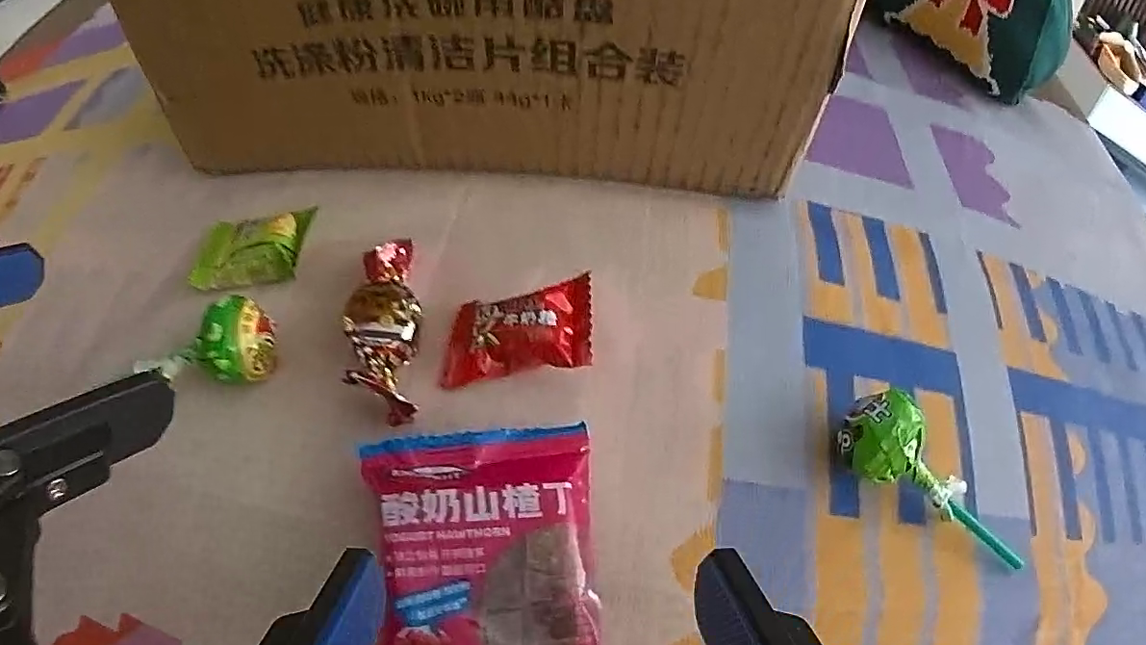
right or left: where does the red candy packet seen at (x=520, y=332) have to go to get to the worktop seen at (x=964, y=197)?
[A] left
[B] right
-> [B] right
With the gold-and-red twisted sweet seen at (x=381, y=325) as the goal, is the required motion of the worktop seen at (x=964, y=197) to the left or to the right in the image?
[A] left
[B] right
-> [A] left
To reach the red pouch seen at (x=492, y=592), which vertical direction in the picture must the red candy packet seen at (x=520, y=332) travel?
[A] down
[B] up
-> [A] down
Would the robot find the red candy packet seen at (x=520, y=332) narrow enough for its fingers, which open to 0.9 cm?
[A] No
[B] Yes
-> [A] No
Which way, up or down in the image, would the gold-and-red twisted sweet seen at (x=381, y=325) have to slide to end up at the worktop seen at (x=964, y=197)?
[A] down
[B] up
-> [B] up
I need the red pouch seen at (x=492, y=592) at the worktop seen at (x=964, y=197). Do I move it left or right in the picture?
[A] right
[B] left
-> [A] right
The red pouch seen at (x=492, y=592) is the target. Does the worktop seen at (x=964, y=197) need to go farther from the camera or closer to it to reach it? Choose one.
[A] closer
[B] farther
-> [A] closer
